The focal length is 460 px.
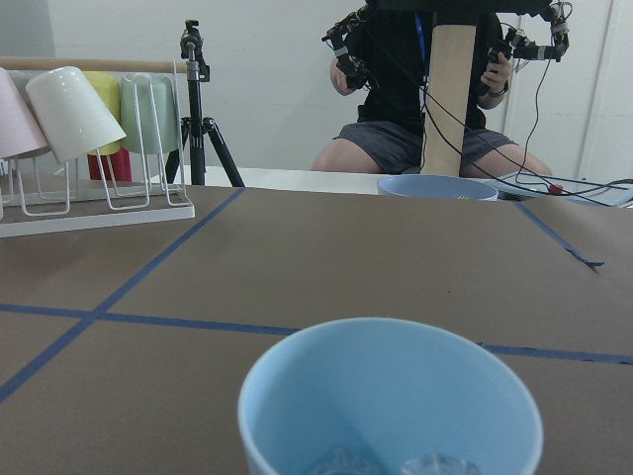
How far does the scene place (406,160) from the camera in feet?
5.01

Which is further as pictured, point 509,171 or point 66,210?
point 509,171

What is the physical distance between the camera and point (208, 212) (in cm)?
57.2

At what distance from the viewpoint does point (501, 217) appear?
585 mm

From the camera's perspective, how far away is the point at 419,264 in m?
0.43

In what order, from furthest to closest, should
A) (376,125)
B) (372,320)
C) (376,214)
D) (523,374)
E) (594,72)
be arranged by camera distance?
(594,72) > (376,125) > (376,214) > (523,374) > (372,320)

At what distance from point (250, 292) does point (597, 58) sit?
2.61 metres

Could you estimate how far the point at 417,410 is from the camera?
0.16 m

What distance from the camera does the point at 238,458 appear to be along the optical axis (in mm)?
209

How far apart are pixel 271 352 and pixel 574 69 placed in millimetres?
2709

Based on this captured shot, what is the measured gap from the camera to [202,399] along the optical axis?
246 mm

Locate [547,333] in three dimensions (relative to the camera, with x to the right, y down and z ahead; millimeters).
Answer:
(160, 65, 318)

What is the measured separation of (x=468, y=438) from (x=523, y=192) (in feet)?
3.30

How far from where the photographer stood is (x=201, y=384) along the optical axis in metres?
0.26

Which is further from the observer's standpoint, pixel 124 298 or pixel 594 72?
pixel 594 72

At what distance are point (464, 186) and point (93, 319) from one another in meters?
0.67

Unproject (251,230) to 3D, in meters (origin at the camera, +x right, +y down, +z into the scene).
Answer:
(-0.073, -0.011, 0.511)

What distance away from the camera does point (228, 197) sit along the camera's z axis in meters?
0.64

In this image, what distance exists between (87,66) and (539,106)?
95.24 inches

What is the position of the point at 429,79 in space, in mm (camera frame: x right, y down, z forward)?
(293, -418, 1197)

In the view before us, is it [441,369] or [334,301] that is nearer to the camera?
[441,369]

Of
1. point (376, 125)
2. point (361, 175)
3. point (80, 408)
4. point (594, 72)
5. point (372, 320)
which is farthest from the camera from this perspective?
point (594, 72)

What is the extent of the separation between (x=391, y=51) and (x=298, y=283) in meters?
1.29
